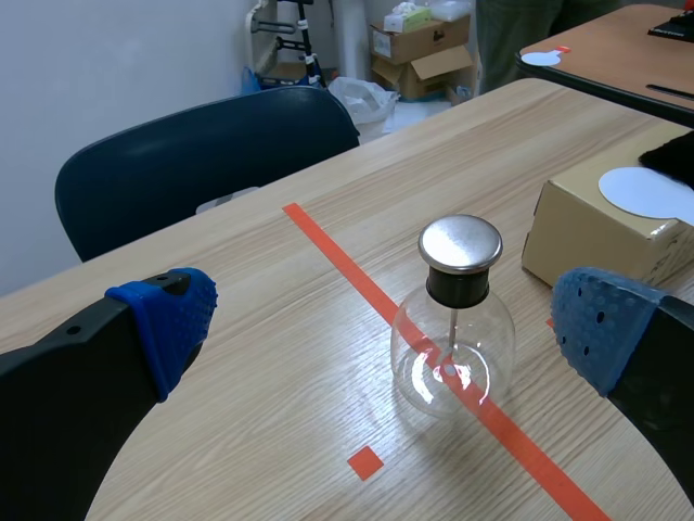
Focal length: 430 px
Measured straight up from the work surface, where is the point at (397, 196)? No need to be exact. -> Roughly 0.00 meters.
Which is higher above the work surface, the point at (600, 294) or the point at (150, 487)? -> The point at (600, 294).
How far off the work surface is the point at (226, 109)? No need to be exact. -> Roughly 0.07 meters.
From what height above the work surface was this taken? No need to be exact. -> Roughly 0.33 meters.
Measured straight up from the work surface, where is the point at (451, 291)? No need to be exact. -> Roughly 0.13 meters.
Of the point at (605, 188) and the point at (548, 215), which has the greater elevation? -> The point at (605, 188).
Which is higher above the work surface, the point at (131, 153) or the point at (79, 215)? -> The point at (131, 153).
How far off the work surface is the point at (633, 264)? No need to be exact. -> Roughly 0.07 meters.
